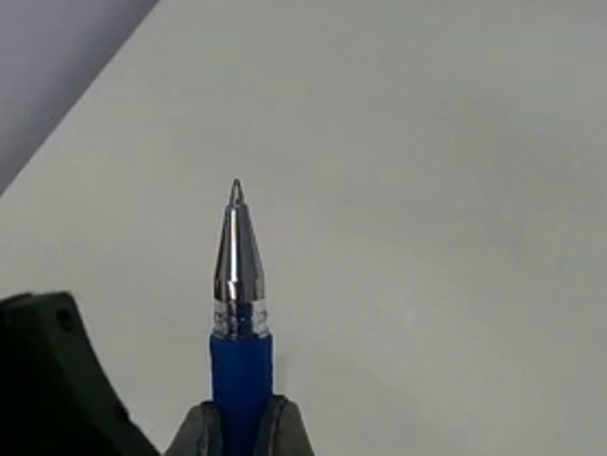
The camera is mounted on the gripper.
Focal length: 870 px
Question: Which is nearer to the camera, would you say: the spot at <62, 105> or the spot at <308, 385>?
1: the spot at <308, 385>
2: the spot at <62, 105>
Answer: 1: the spot at <308, 385>

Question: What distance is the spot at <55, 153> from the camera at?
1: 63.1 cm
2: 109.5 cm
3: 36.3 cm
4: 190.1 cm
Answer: 1: 63.1 cm

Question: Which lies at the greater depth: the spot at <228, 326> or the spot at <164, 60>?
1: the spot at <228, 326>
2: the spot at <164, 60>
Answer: 2: the spot at <164, 60>

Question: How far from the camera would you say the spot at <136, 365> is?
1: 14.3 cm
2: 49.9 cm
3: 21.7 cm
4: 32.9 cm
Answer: 2: 49.9 cm

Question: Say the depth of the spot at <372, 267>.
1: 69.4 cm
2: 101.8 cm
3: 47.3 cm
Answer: 3: 47.3 cm

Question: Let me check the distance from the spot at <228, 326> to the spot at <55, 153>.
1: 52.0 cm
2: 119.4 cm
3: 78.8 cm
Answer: 1: 52.0 cm

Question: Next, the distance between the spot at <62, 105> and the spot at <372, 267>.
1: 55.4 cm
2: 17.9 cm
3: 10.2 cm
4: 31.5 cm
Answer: 4: 31.5 cm

